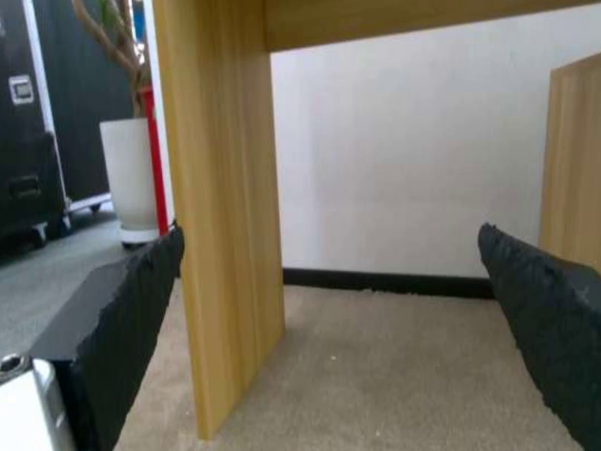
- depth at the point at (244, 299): 82 cm
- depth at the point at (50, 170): 200 cm
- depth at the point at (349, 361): 89 cm
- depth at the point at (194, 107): 65 cm
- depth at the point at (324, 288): 128 cm
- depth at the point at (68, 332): 8 cm
